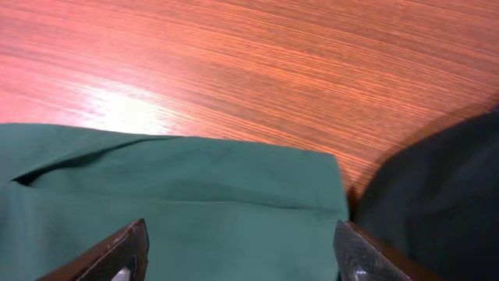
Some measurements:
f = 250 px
lateral delta fingertips to the green cloth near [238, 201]
Answer: Left 0.8 centimeters.
I need to know whether the black garment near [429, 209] is less than 8 centimeters from the hand's fingertips.
A: Yes
B: No
Answer: B
Along the gripper's pointing direction, how far is the fingertip plane from the green cloth?
A: 10.2 centimeters
B: 21.5 centimeters
C: 14.8 centimeters
D: 7.0 centimeters
Answer: A
